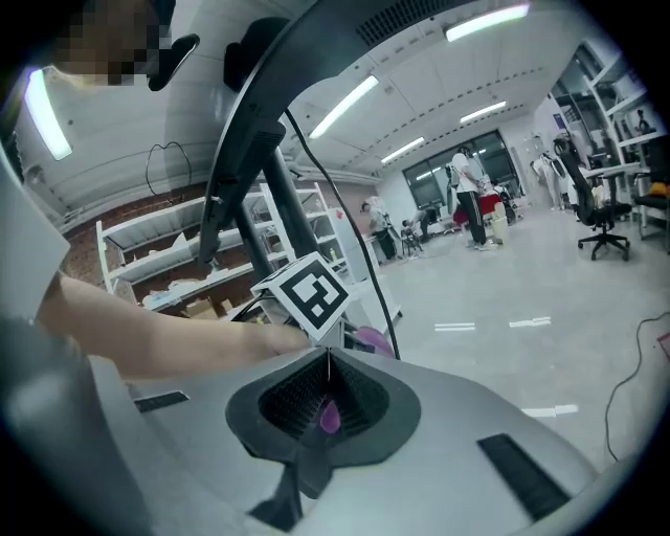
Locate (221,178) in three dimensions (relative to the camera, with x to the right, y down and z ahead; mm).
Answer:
(-172, -142, 198)

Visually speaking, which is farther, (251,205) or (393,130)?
(393,130)

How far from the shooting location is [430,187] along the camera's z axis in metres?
4.764

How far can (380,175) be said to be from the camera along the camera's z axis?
17.545 feet

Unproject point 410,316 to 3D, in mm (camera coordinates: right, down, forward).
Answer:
(769, 457, 1405)

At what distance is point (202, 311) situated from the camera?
1.248 m

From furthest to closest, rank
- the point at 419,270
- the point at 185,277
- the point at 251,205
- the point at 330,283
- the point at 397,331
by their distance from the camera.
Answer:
the point at 419,270, the point at 251,205, the point at 185,277, the point at 397,331, the point at 330,283

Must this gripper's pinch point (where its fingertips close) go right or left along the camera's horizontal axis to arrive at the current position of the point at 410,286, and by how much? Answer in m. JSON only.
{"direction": "right", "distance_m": 1.121}

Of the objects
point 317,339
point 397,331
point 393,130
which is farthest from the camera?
point 393,130

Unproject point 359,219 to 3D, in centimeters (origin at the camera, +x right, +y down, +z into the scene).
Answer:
(82.8, -148.3, 450.0)

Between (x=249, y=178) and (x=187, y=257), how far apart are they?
2112mm

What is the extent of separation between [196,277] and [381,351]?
2.379 metres

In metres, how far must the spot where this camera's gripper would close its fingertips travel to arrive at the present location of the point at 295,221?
0.253

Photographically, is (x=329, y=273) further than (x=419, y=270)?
No

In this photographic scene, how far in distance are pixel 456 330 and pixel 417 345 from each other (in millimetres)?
331

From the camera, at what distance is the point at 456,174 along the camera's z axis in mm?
1942

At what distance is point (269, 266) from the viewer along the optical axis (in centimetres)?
45.7

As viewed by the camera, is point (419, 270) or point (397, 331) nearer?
point (397, 331)

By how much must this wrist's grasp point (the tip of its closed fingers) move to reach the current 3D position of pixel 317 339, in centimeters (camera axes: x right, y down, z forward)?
(-0.4, 0.5, 1.8)

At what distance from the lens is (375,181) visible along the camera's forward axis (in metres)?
5.275

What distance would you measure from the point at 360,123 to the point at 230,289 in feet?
12.717

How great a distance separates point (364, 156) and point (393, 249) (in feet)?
9.031

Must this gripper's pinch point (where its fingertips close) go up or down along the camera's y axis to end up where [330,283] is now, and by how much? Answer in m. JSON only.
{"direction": "up", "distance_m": 0.040}

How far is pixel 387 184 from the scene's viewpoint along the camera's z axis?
5287 mm

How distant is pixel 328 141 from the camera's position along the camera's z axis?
2.814 metres

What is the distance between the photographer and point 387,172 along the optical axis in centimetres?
519.2

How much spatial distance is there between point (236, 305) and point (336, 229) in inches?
79.78
